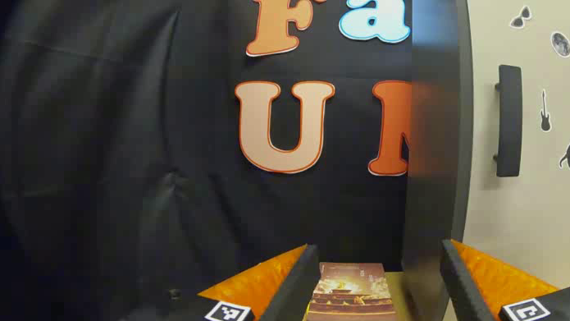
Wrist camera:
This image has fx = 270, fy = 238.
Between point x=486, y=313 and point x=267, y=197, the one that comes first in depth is point x=486, y=313.
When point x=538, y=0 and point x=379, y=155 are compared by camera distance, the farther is point x=379, y=155.
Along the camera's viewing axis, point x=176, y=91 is 92.2 centimetres out.
